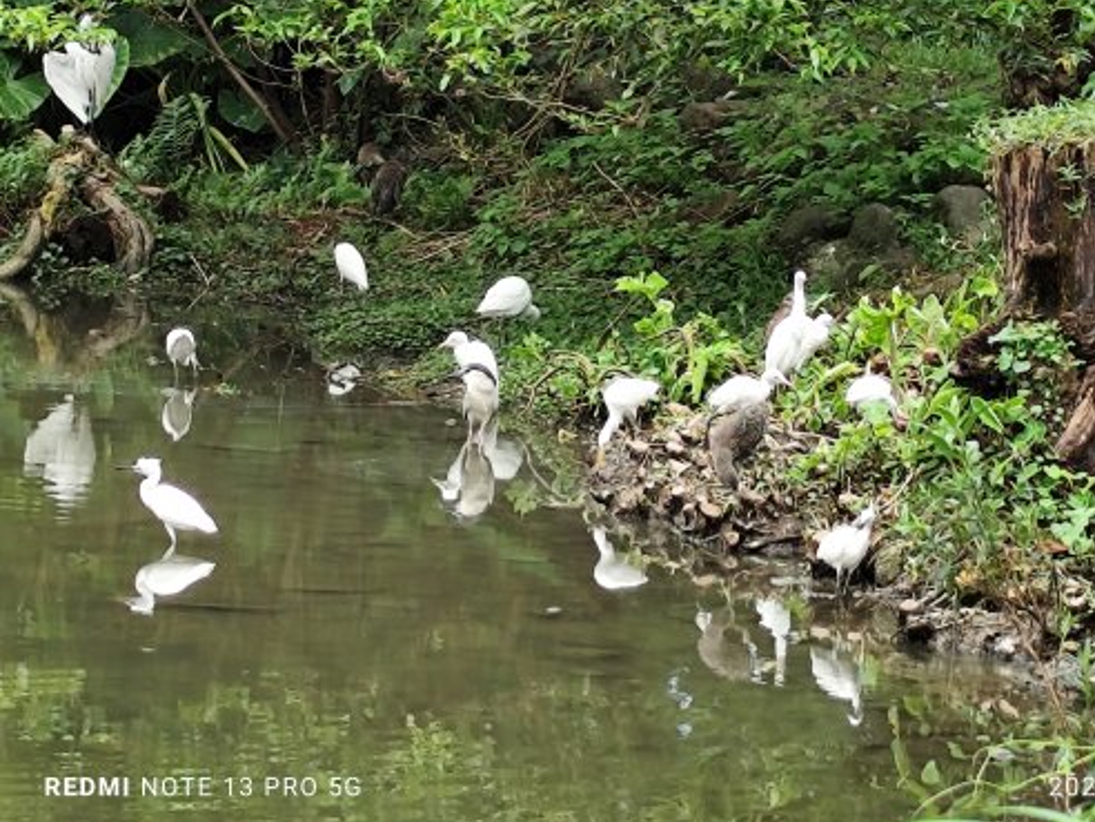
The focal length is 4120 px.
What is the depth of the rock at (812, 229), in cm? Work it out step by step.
Opposite edges: (781, 252), (846, 211)
Actual size ≈ 39.8 cm
Apparent size = √((846 − 781)² + (252 − 211)²) = 77 px
Distance from the camera = focal length × actual size / apparent size = 4120 × 39.8 / 77 = 2129.6 cm
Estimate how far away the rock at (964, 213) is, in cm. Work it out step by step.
Opposite edges: (968, 184), (968, 242)
Actual size ≈ 28.6 cm
Apparent size = 242 − 184 = 58 px
Distance from the camera = focal length × actual size / apparent size = 4120 × 28.6 / 58 = 2031.6 cm
